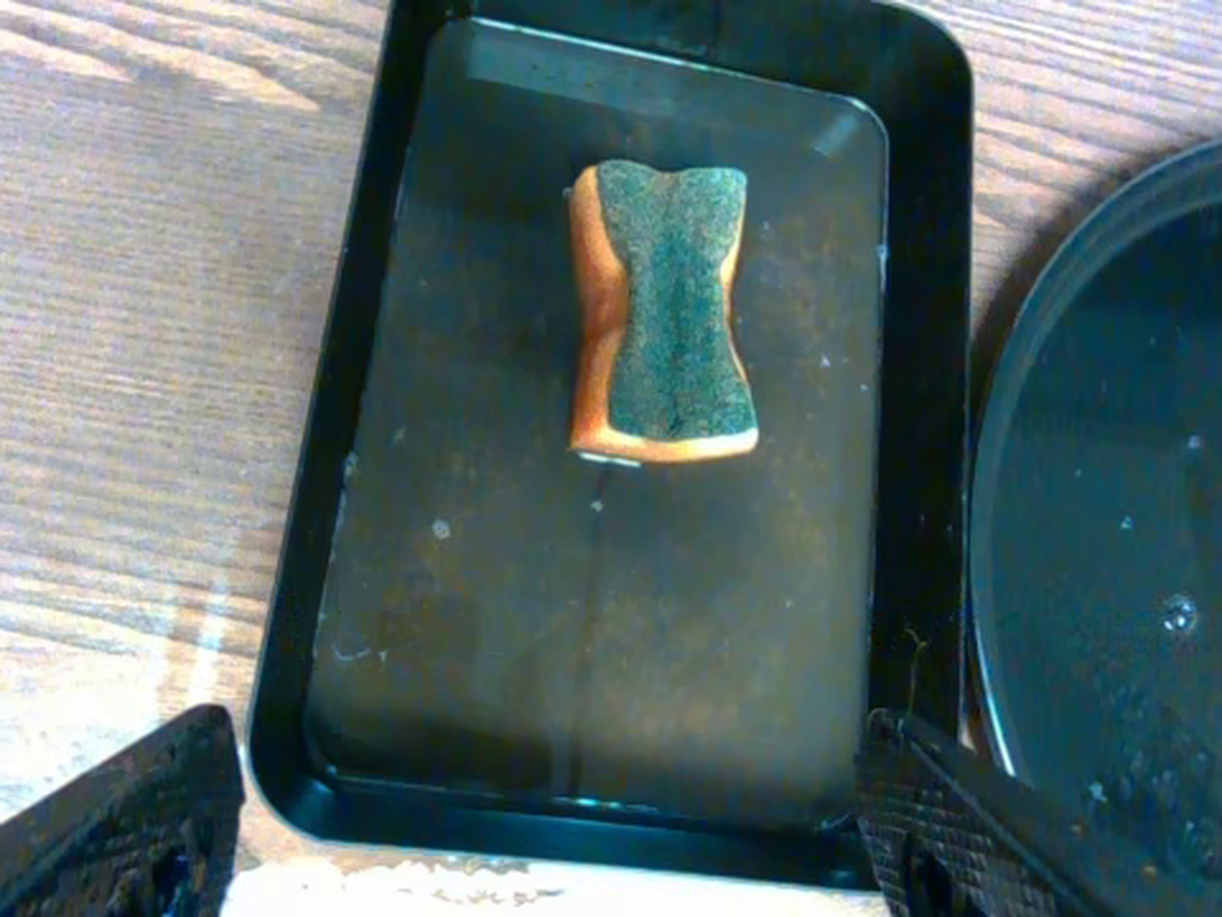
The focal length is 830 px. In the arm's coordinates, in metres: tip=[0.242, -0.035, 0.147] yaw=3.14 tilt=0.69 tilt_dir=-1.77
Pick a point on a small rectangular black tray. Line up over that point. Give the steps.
Small rectangular black tray: pixel (864, 52)
Where the gripper would land: (462, 686)
Error right in the picture ≈ 0.129 m
Error up in the picture ≈ 0.212 m
Picture right, in the arm's axes = (cos(yaw), sin(yaw)) = (cos(3.14), sin(3.14)) = (-1.000, 0.002)
Picture up, in the arm's axes = (-sin(yaw), cos(yaw)) = (-0.002, -1.000)
Move = error right × picture right + error up × picture up = 0.129 × (-1.000, 0.002) + 0.212 × (-0.002, -1.000) = (-0.129, -0.212) m
New position = tip + move = (0.242, -0.035) + (-0.129, -0.212) = (0.113, -0.247) m
Length of the move = √((-0.129)² + (-0.212)²) = 0.248 m
Lined up to begin with (within 0.02 m)? 0.248 ≥ 0.02, so no
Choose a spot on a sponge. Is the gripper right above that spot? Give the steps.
Sponge: pixel (660, 398)
Where the gripper would land: (462, 686)
Error right in the picture ≈ 0.053 m
Error up in the picture ≈ 0.083 m
Picture right, in the arm's axes = (cos(yaw), sin(yaw)) = (cos(3.14), sin(3.14)) = (-1.000, 0.002)
Picture up, in the arm's axes = (-sin(yaw), cos(yaw)) = (-0.002, -1.000)
Move = error right × picture right + error up × picture up = 0.053 × (-1.000, 0.002) + 0.083 × (-0.002, -1.000) = (-0.053, -0.083) m
New position = tip + move = (0.242, -0.035) + (-0.053, -0.083) = (0.189, -0.118) m
Length of the move = √((-0.053)² + (-0.083)²) = 0.098 m
Lined up (within 0.02 m)? 0.098 ≥ 0.02, so no
